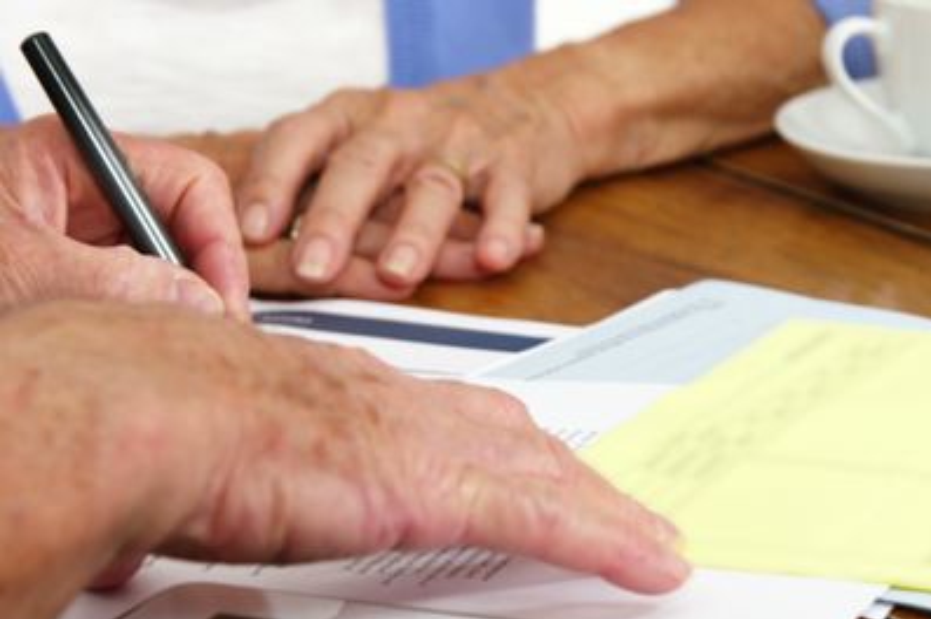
[request] Which of the white document at (524, 582) and the black pen at (99, 148) is at the front, depth-wise?
[reply] Should be the white document.
[request] At what distance from the camera does pixel (927, 139) appear? No need to be exact.
[reply] Approximately 117 cm.
[request] Give me the depth of pixel (263, 603). No need to be exact.
[reply] It's roughly 85 cm from the lens.
[request] Could you check if pixel (730, 610) is closer to the camera than 200 cm?
[reply] Yep.
[request] Estimate, in the real 3D scene, the distance from the white document at (524, 582) to the black pen at (99, 148). No need to be exact.
[reply] Somewhere around 24 cm.
[request] So how far away from us is pixel (861, 603) in this picture? No need to be exact.
[reply] Maybe 86 cm.
